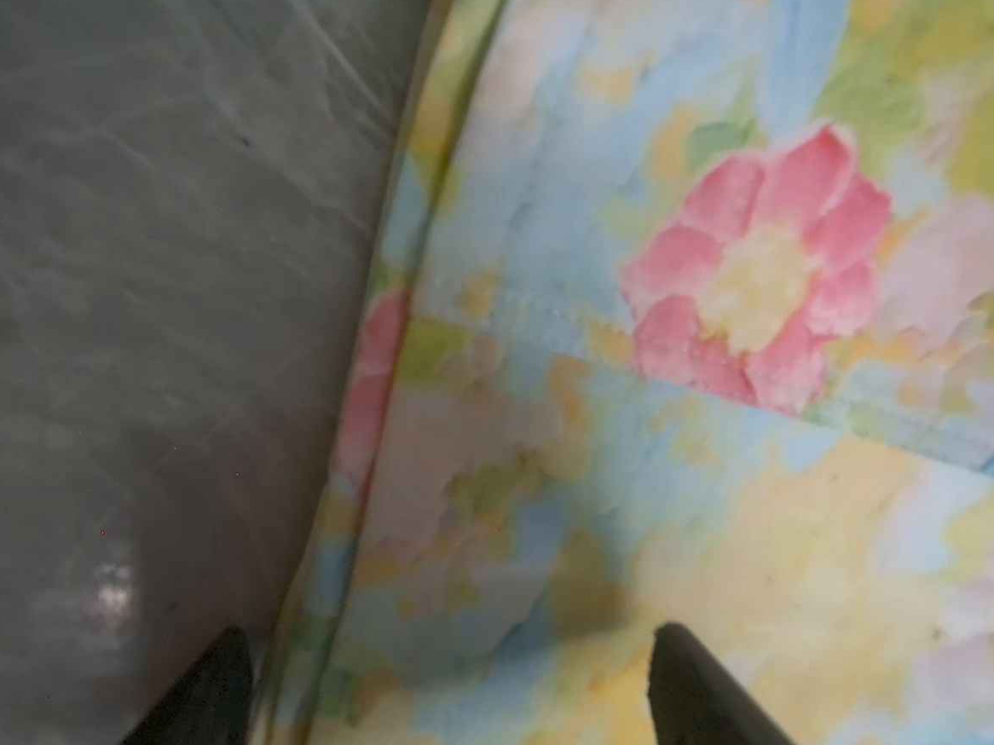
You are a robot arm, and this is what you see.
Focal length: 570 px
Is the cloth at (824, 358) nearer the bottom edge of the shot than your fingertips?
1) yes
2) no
2)
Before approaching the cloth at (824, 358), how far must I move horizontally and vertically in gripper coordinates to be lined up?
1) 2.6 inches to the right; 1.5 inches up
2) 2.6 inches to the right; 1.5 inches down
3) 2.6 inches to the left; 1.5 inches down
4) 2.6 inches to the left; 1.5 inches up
1)
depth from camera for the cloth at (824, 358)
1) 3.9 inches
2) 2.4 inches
1)
